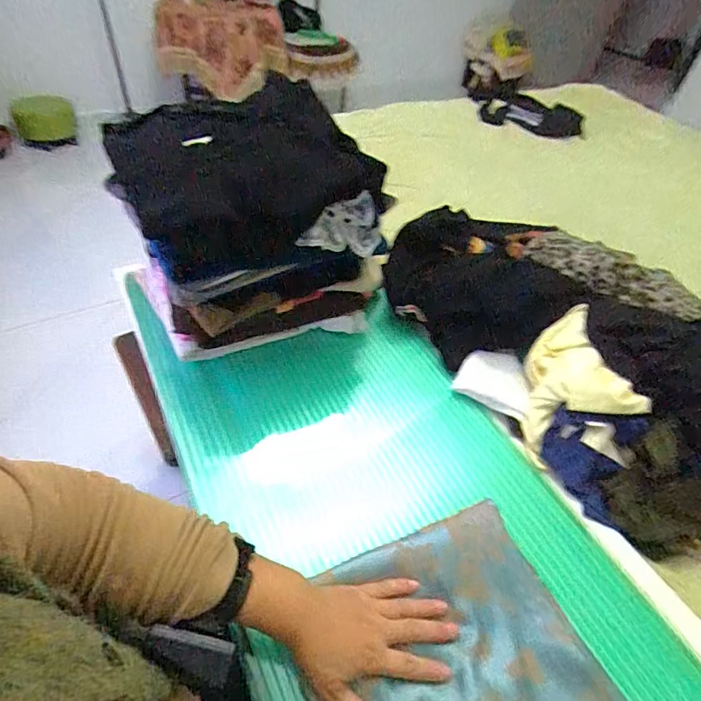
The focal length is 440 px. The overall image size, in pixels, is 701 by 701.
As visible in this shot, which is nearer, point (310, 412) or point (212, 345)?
point (212, 345)

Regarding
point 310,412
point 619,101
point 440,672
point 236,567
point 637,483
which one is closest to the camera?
point 236,567

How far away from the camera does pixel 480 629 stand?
17.32 inches

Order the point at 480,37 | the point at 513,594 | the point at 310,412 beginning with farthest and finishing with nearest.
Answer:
the point at 480,37 > the point at 310,412 > the point at 513,594

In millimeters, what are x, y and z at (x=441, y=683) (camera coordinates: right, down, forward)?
(84, 306, 408)

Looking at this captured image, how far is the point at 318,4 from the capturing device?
1487 mm

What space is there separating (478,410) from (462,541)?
215 mm

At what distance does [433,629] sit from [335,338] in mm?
433

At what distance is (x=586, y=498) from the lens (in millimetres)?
577

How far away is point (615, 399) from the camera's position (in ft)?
1.87

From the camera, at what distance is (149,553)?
13.77 inches

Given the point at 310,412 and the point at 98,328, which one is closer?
the point at 310,412

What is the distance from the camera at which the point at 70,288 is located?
157.9 centimetres

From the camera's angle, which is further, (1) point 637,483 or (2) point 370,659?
(1) point 637,483

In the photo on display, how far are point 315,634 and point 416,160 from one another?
1.33 m

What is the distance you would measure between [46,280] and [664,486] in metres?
1.82

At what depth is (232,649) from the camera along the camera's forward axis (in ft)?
1.18

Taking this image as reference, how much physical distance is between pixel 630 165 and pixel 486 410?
1.09m

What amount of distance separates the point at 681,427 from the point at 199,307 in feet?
2.05

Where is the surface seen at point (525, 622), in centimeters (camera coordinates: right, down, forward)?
(17.6, 27.3, 44.5)

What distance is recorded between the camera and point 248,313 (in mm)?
631

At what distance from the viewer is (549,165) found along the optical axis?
137.2 centimetres

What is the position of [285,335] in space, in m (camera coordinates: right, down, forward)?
(-0.104, -0.024, 0.714)
